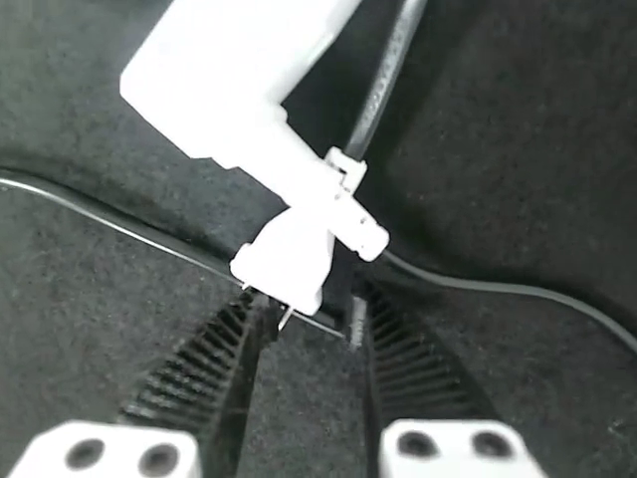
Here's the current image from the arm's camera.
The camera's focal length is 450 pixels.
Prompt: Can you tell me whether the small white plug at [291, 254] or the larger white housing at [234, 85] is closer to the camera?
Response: the larger white housing

